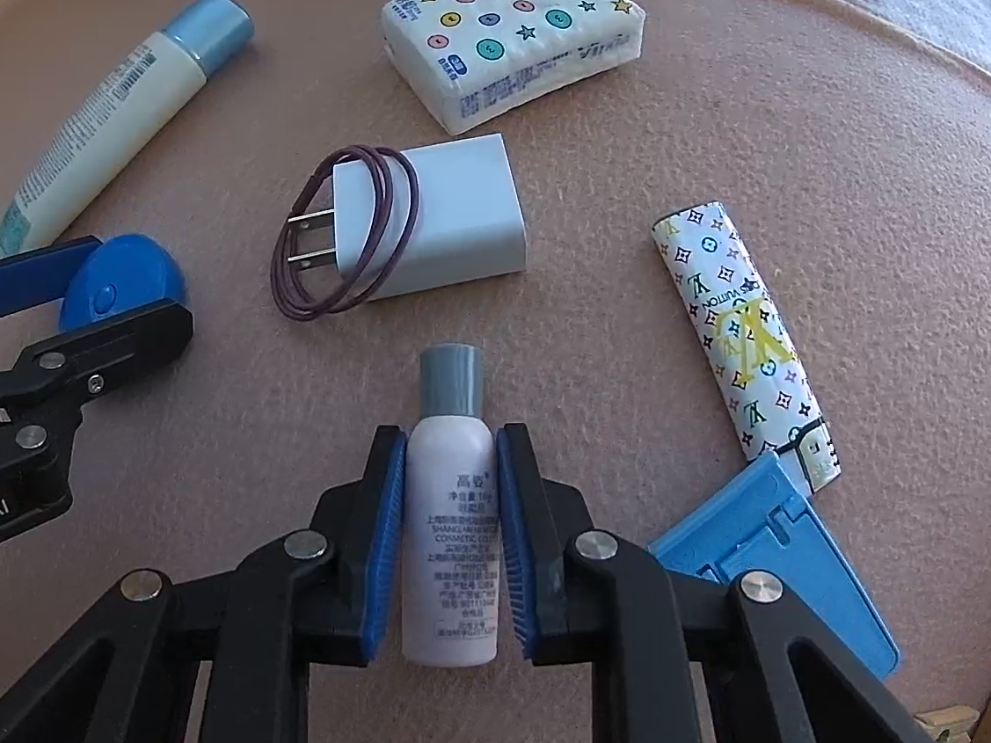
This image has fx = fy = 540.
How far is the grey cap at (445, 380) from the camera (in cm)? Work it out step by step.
Real size ≈ 1.4 cm
Opposite edges: (420, 380), (483, 380)
Size in pixels = 483 − 420 = 63 px
Depth = focal length × real size ÷ size in pixels = 540 × 1.4 ÷ 63 = 12.0 cm
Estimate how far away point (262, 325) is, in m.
0.151
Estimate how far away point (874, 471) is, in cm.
10.6
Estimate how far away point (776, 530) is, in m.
0.098
